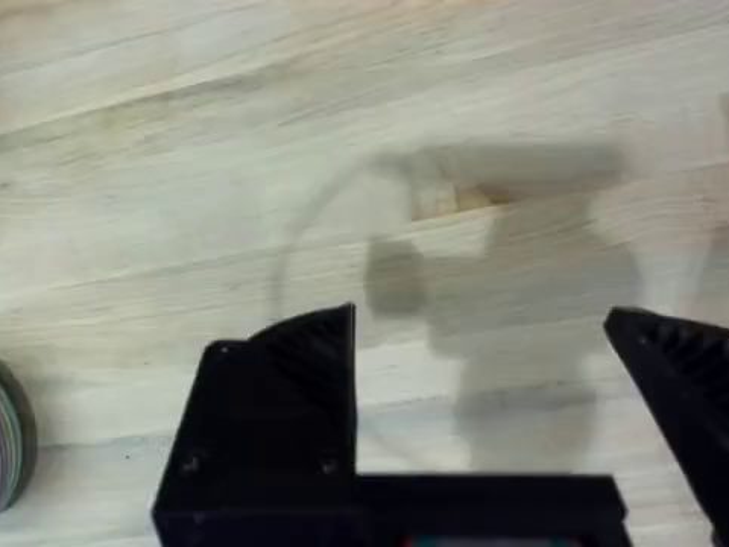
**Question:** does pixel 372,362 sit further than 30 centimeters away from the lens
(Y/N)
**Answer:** Y

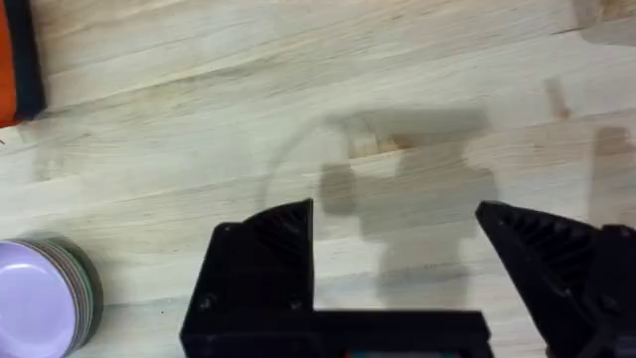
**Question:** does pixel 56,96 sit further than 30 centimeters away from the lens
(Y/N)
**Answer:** Y

